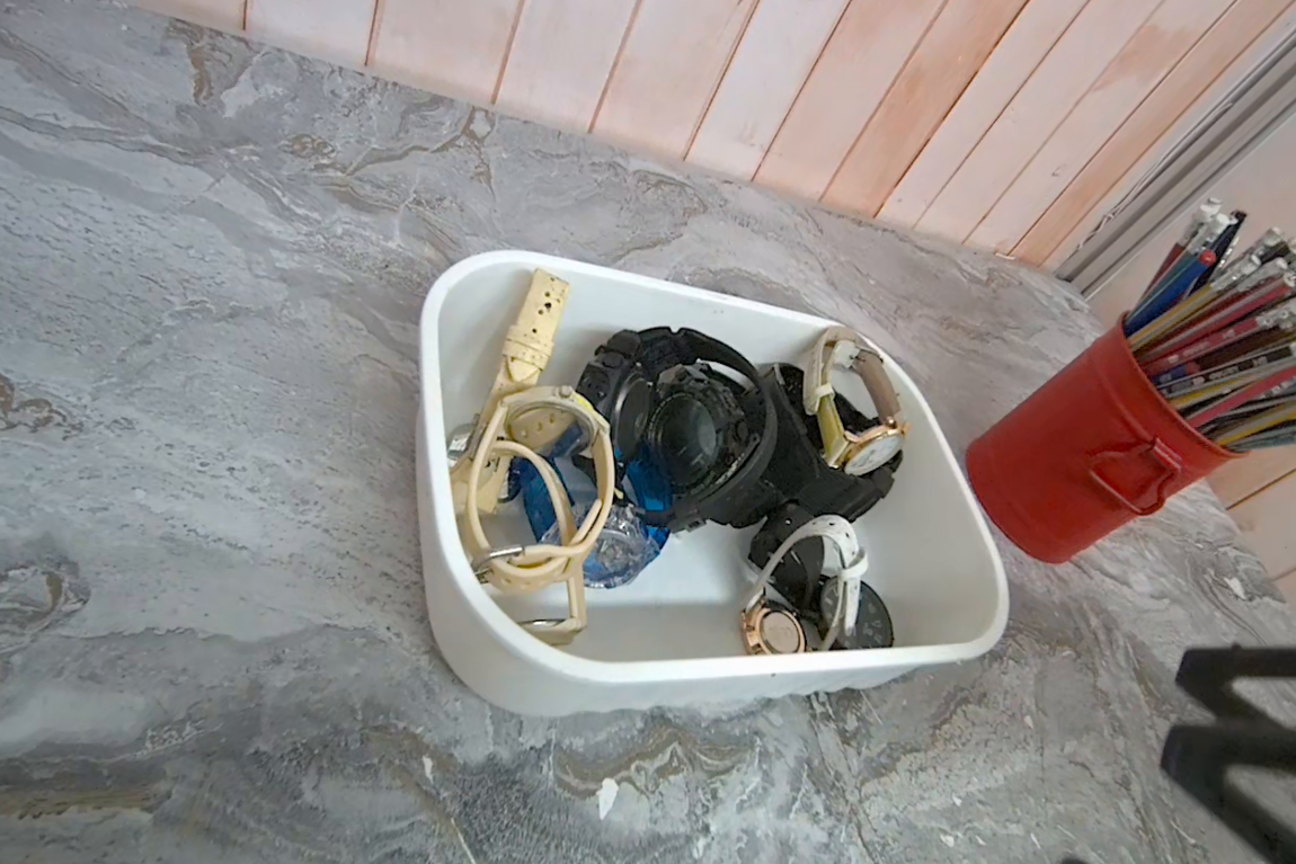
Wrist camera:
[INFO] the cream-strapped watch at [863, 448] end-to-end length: 69 mm
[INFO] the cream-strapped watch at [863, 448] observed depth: 324 mm
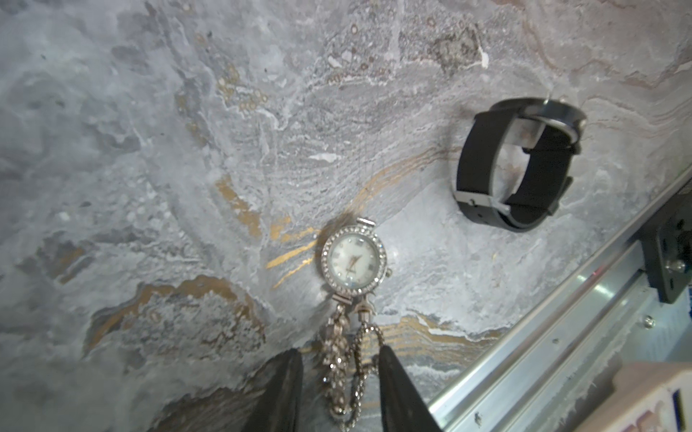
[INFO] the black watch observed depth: 124 mm
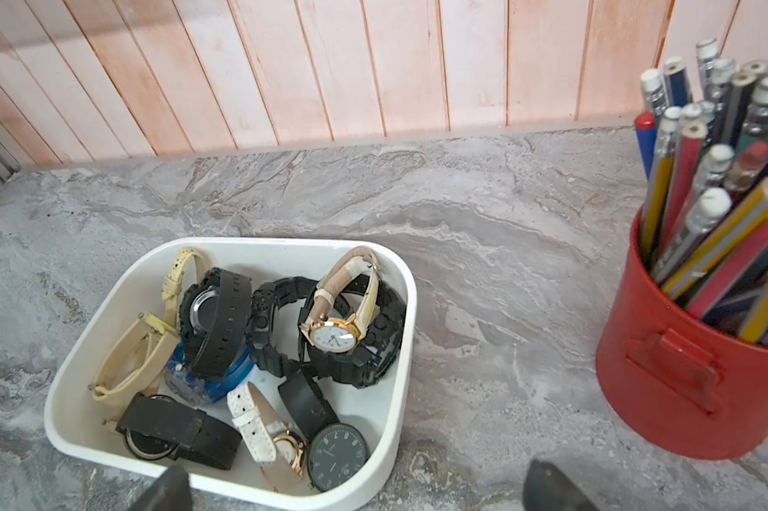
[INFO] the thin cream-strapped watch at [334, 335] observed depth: 274 mm
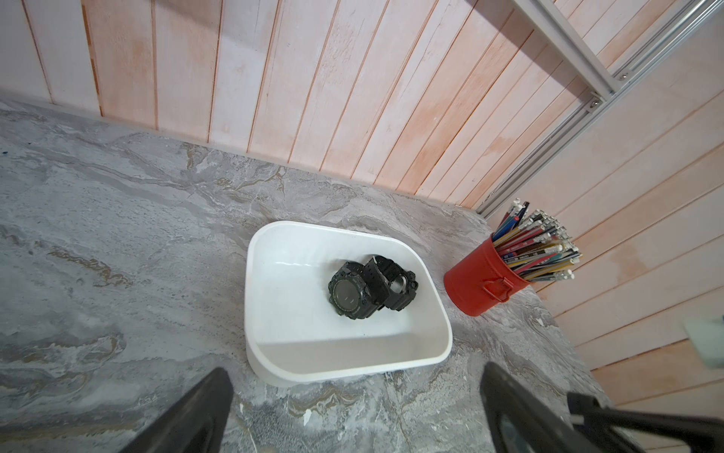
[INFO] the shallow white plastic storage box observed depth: 283 mm
